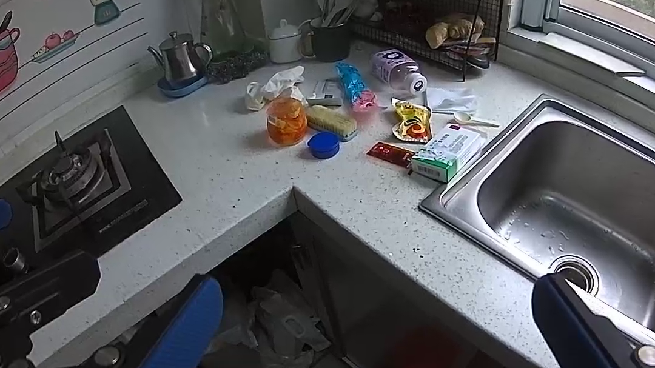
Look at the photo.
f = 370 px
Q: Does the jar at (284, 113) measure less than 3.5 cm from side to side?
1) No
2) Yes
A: 1
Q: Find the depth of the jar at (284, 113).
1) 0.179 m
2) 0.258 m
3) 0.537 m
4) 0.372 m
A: 3
